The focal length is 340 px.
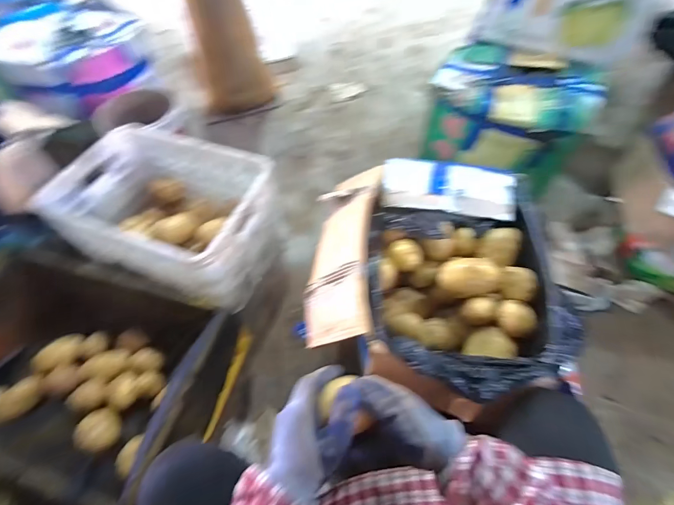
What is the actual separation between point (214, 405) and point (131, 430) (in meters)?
0.21

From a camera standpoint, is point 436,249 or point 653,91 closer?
point 436,249

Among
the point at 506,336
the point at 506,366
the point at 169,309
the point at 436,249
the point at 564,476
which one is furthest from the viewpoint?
the point at 169,309

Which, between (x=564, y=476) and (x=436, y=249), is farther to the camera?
(x=436, y=249)

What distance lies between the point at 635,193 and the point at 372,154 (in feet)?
2.77

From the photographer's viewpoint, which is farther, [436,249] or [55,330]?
[55,330]

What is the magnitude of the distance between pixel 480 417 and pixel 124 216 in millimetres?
1043

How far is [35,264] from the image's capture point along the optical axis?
858 mm

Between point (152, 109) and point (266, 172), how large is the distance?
61.3cm

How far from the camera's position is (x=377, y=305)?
63.5 centimetres

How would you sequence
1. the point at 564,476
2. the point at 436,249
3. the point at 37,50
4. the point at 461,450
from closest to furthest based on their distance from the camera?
1. the point at 461,450
2. the point at 564,476
3. the point at 436,249
4. the point at 37,50

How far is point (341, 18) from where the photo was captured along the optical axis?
2107mm

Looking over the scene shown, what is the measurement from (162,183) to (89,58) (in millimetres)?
545

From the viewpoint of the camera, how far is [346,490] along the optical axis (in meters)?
0.51

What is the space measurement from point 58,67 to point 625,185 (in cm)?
183.8

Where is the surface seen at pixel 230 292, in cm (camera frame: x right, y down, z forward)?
(-27.7, 10.5, 88.6)

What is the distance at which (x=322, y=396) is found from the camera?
0.40 meters

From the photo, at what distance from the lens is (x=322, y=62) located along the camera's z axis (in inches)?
70.57

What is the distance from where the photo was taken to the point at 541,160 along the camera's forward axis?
1.00m

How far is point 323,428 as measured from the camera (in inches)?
15.02

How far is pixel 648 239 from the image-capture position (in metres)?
1.00

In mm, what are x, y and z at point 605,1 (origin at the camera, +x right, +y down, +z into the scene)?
(769, -721, 971)

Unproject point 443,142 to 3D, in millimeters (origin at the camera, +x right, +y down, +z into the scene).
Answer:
(351, -363, 1114)
